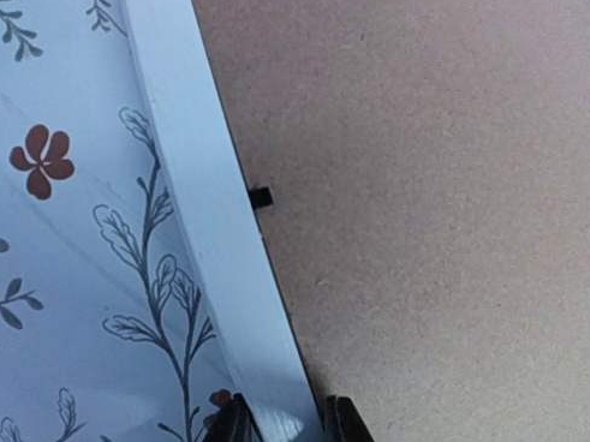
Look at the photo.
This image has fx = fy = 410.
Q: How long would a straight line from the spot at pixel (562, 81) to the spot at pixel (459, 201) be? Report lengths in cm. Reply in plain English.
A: Measured in 3D, the distance from the spot at pixel (562, 81) to the spot at pixel (459, 201) is 9.3 cm.
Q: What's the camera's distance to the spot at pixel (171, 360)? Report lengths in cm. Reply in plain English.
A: The spot at pixel (171, 360) is at a depth of 9.4 cm.
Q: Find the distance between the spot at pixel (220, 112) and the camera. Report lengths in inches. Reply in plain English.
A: The spot at pixel (220, 112) lies at roughly 3.7 in from the camera.
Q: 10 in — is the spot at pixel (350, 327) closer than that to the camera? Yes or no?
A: Yes
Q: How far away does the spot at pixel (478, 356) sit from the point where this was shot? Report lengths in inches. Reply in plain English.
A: In this image, the depth of the spot at pixel (478, 356) is roughly 4.8 in.
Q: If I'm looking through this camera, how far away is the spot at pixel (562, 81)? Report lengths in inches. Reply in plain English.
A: The distance from the camera to the spot at pixel (562, 81) is 5.9 in.
